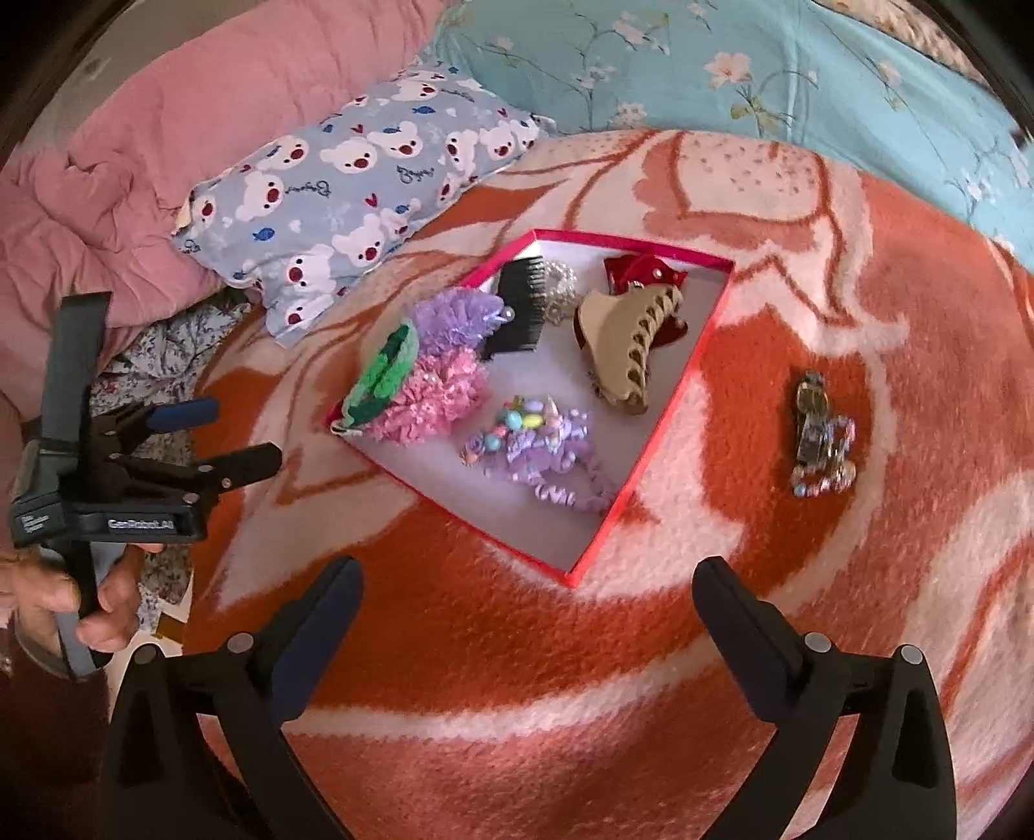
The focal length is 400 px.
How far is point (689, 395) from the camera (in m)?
0.244
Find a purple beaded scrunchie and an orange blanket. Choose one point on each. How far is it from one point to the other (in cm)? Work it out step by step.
Purple beaded scrunchie: at (533, 441), depth ~ 20.9 cm
Orange blanket: at (486, 701), depth ~ 15.9 cm
Gap across the image ~ 12.4 cm
Depth gap = 20.9 - 15.9 = 5.0 cm
Total distance = sqrt(gap across the image**2 + depth gap**2) = sqrt(12.4**2 + 5.0**2) = 13.4 cm
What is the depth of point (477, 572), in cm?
20.6
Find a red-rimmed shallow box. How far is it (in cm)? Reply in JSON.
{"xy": [554, 537], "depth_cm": 20.2}
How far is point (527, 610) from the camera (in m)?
0.188
